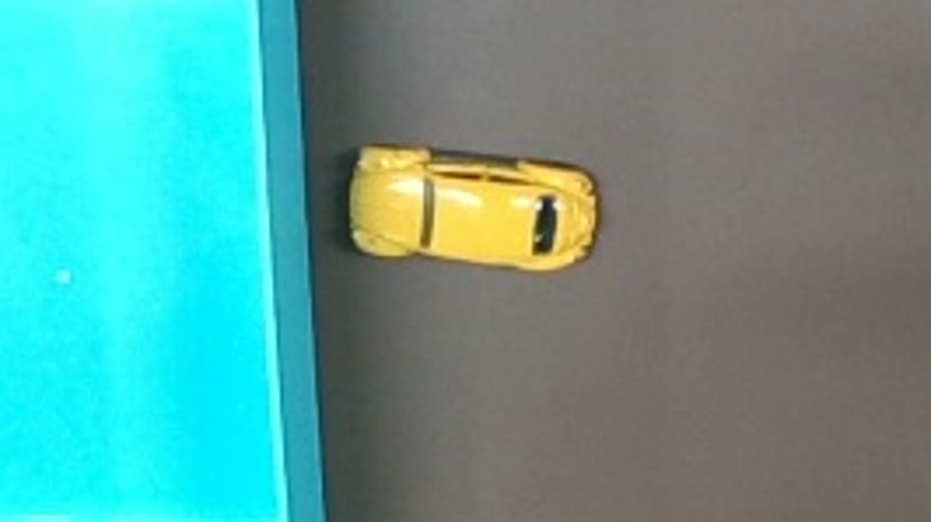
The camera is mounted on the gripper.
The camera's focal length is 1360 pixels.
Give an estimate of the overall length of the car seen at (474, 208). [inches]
Approx. 4.3 in
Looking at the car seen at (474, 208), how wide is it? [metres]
Approx. 0.044 m
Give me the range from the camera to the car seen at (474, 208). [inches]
Approx. 22.7 in
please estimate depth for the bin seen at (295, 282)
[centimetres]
Approx. 57.0 cm
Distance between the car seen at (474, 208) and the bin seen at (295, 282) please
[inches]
Approx. 3.2 in
